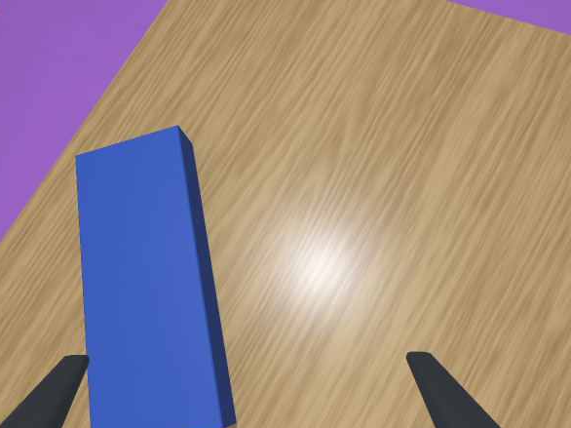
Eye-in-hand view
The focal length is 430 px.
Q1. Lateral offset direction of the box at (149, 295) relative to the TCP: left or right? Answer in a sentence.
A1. With respect to the fingers, the box at (149, 295) is located on the left.

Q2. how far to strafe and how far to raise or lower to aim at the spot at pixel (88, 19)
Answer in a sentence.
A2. The horizontal and vertical correction to target the spot at pixel (88, 19) is 13.6 centimetres to the left and 8.3 centimetres up.

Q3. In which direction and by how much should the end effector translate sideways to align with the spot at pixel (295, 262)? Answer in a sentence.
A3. Centering the tool tip on the spot at pixel (295, 262) calls for a sideways translation of 2.9 centimetres to the right.

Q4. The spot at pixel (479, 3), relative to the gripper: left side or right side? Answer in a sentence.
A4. The lateral correction needed for the spot at pixel (479, 3) is to the right.

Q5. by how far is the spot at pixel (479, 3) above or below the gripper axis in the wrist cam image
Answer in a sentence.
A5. Aligning the fingers with the spot at pixel (479, 3), as seen in the wrist camera, takes a vertical move of 9.4 centimetres up.

